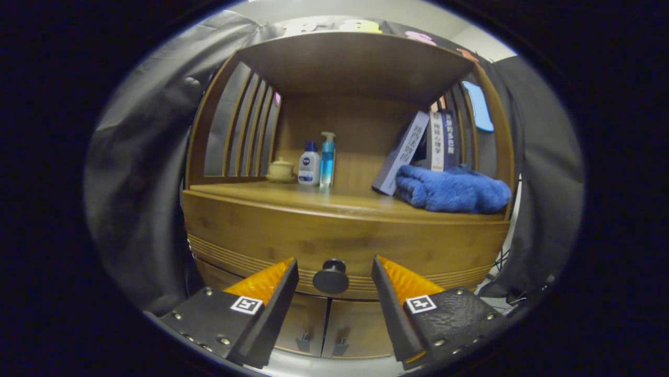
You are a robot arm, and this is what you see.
The small lidded ceramic cup near <281, 169> has a depth from the camera of 45.6cm.
distance from the white lotion bottle near <309, 165> to the small lidded ceramic cup near <281, 169> is roughly 8.2cm
From the viewpoint of this photo, the round dark knob near <331, 277> is 14.7cm away.
The depth at the folded blue towel near <452, 189> is 18.1cm.
The distance from the camera to the point at <220, 163> is 53.0cm.
The depth at the white lotion bottle near <309, 165> is 46.0cm.
